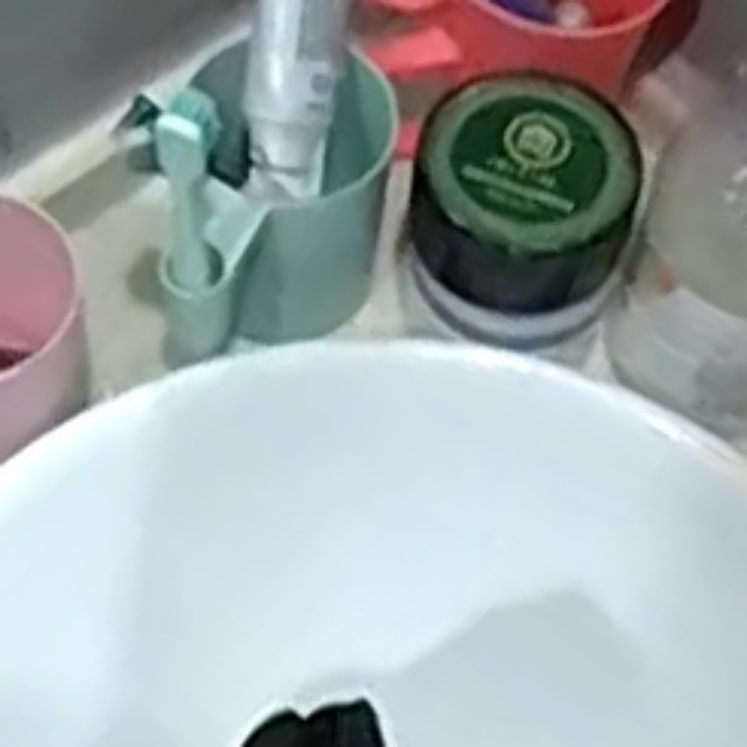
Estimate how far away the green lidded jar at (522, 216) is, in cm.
63.1
